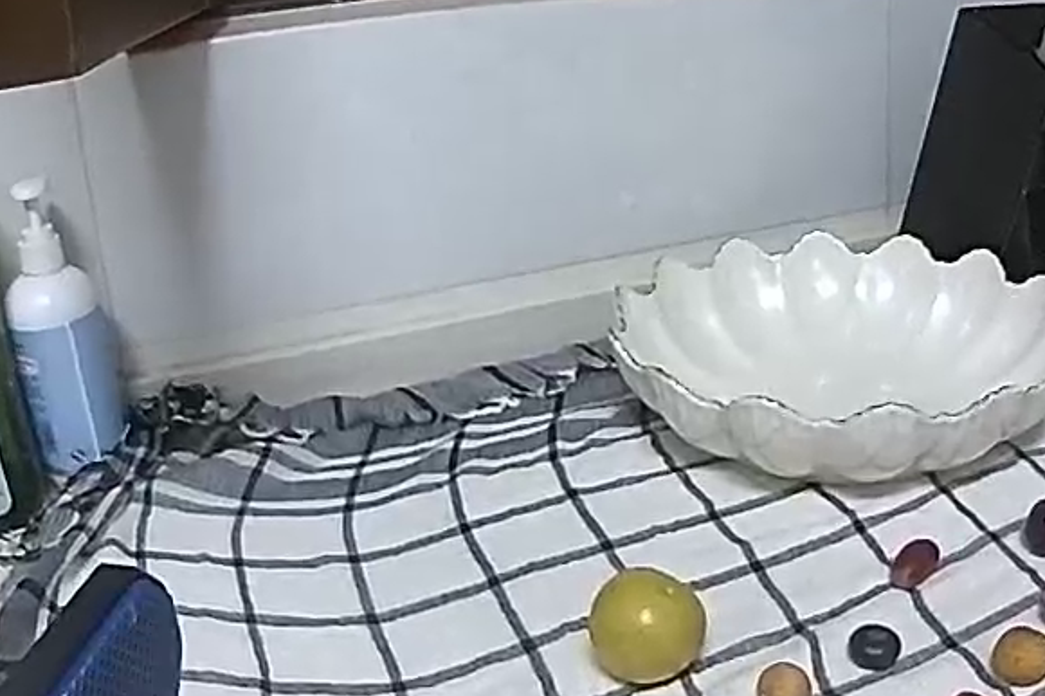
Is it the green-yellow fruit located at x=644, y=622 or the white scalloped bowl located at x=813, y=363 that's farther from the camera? the white scalloped bowl
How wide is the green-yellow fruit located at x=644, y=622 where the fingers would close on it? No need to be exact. 5 cm
